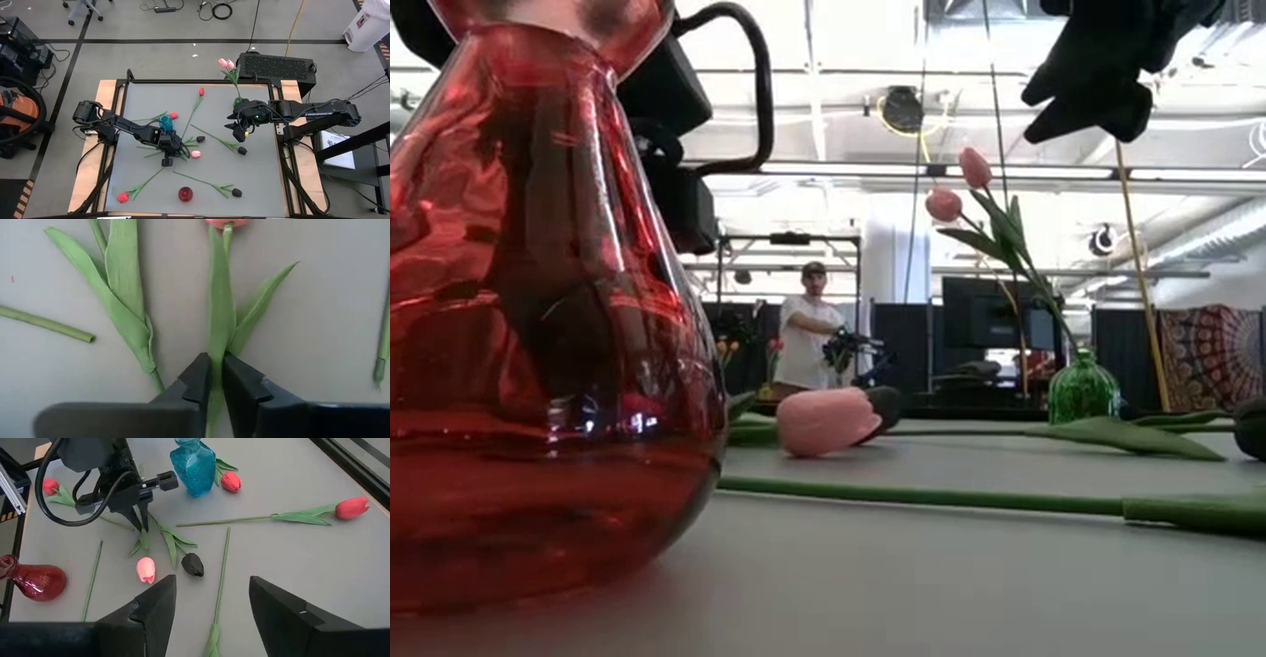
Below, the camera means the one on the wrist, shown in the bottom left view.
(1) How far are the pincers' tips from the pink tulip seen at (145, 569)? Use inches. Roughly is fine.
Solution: 10in
